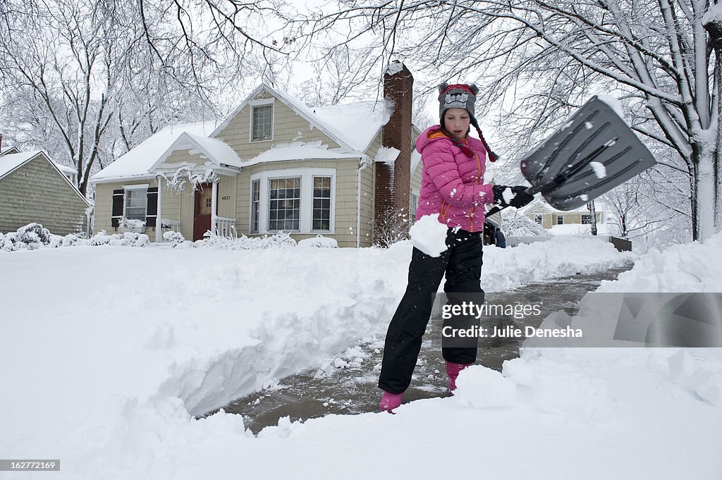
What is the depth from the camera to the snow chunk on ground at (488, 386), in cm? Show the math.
Edge pixels: (452, 392), (516, 392)
Actual span parallel to the image plane ~ 28.6 cm
Span in the image = 516 - 452 = 64 px
Focal length ~ 450 px
Depth = focal length * actual span / span in the image = 450 * 28.6 / 64 = 201.1 cm
